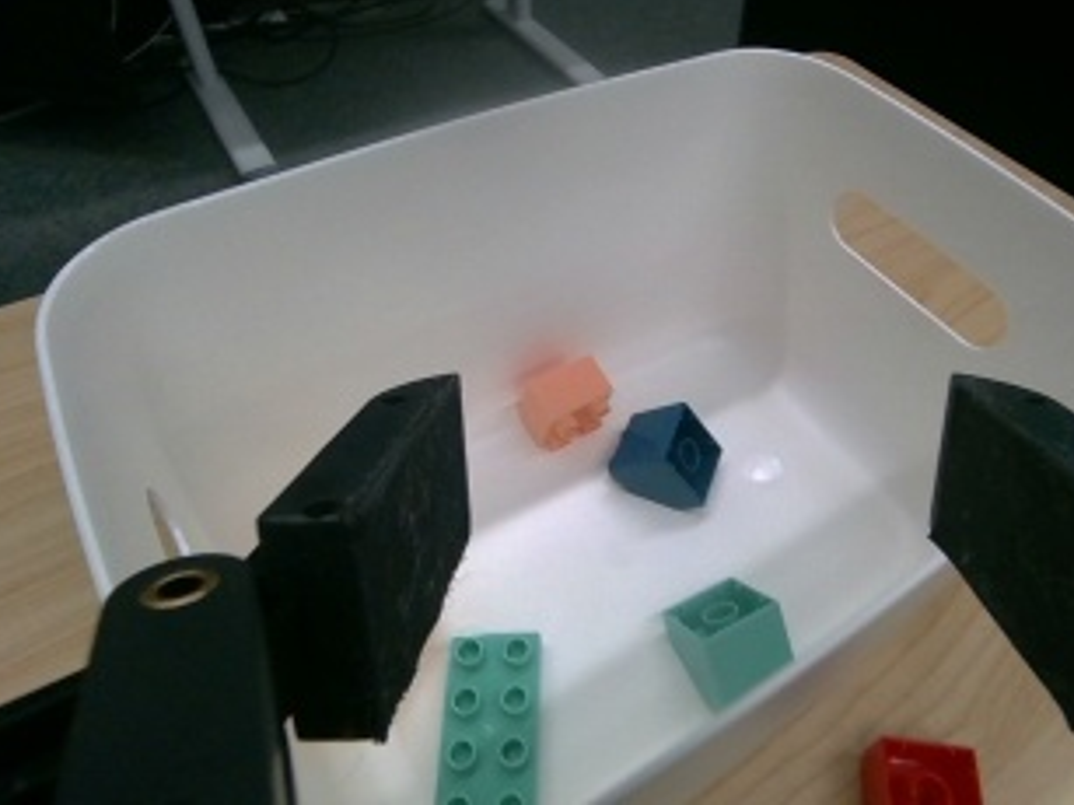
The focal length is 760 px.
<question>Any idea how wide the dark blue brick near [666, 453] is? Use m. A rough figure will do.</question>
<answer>Roughly 0.04 metres.</answer>
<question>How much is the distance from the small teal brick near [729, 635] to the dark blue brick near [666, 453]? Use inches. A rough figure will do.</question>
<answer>3 inches</answer>
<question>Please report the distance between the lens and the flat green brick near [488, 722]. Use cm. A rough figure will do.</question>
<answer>I'd say 24 centimetres.</answer>
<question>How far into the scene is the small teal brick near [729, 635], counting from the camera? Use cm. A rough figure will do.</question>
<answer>Estimated at 26 centimetres.</answer>
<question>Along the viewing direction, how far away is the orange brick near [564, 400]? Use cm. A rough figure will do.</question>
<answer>31 centimetres, roughly.</answer>
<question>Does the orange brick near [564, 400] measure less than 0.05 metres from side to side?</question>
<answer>Yes</answer>
